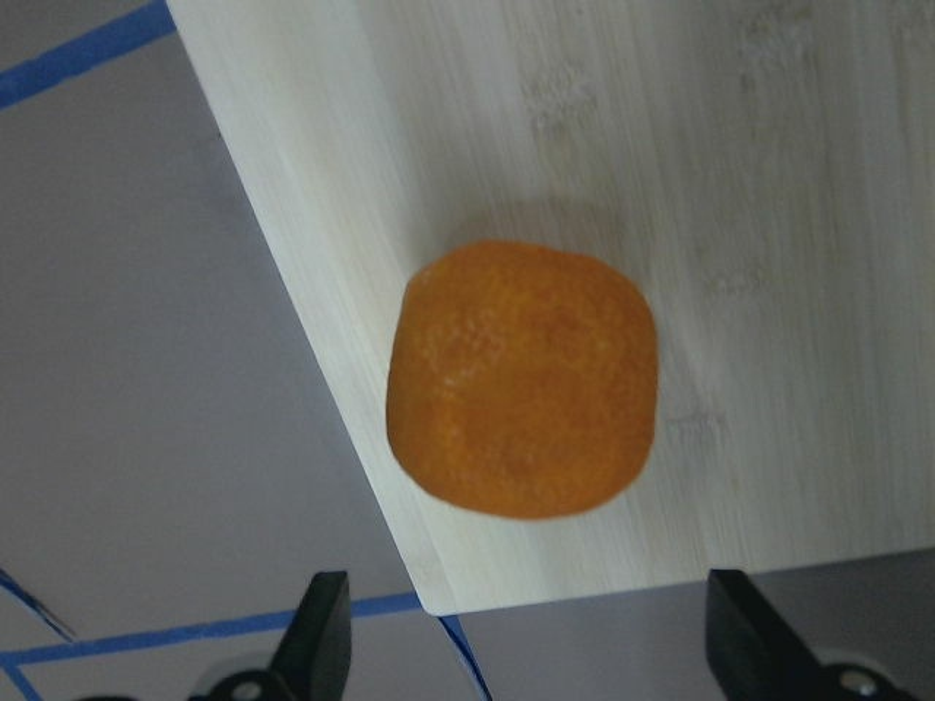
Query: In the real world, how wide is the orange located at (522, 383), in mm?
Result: About 66 millimeters
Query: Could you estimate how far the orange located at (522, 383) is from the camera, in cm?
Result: About 15.0 centimeters
